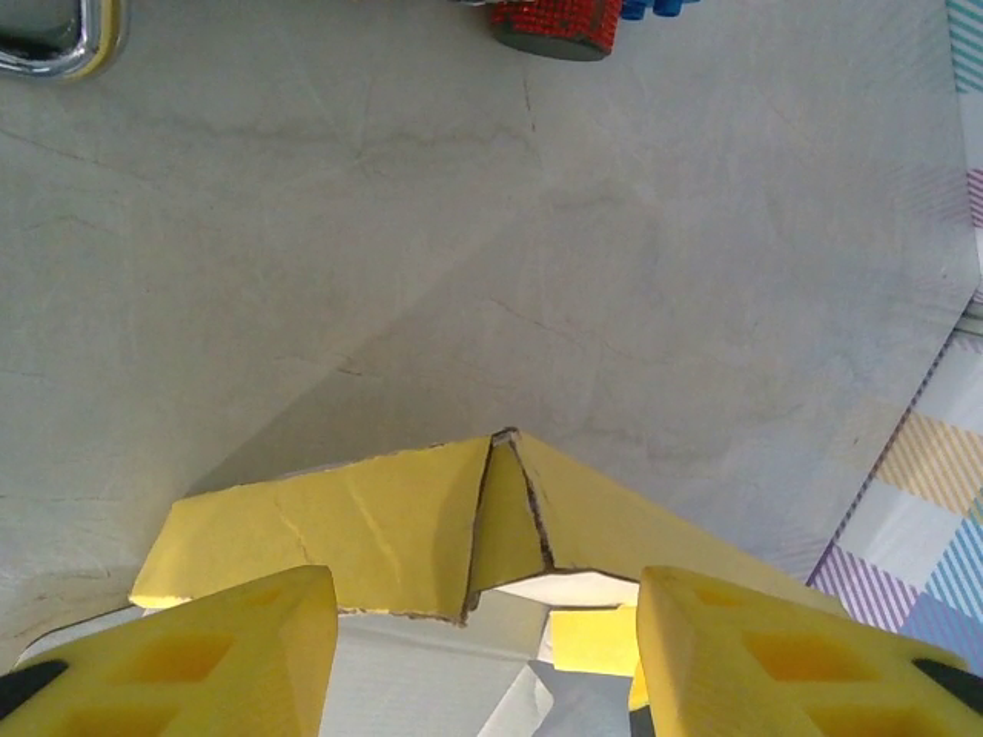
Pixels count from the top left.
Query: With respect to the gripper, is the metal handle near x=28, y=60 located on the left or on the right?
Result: left
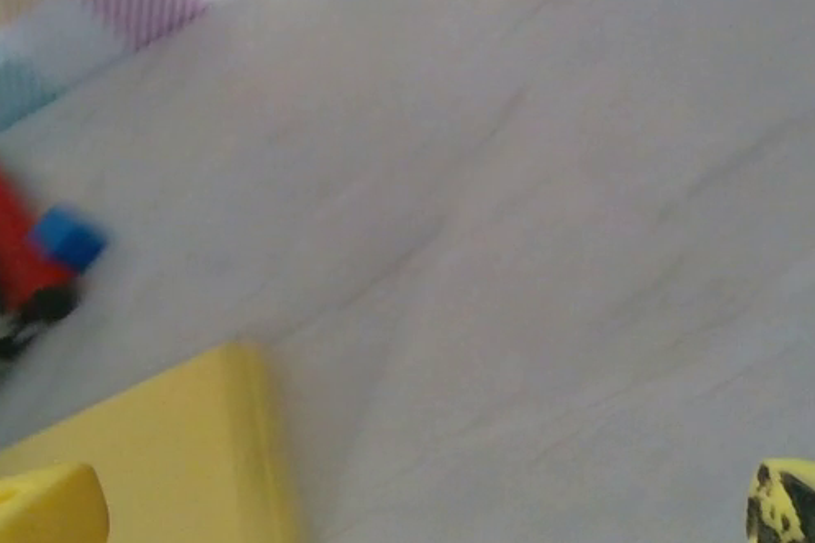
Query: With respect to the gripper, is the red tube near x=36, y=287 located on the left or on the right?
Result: left
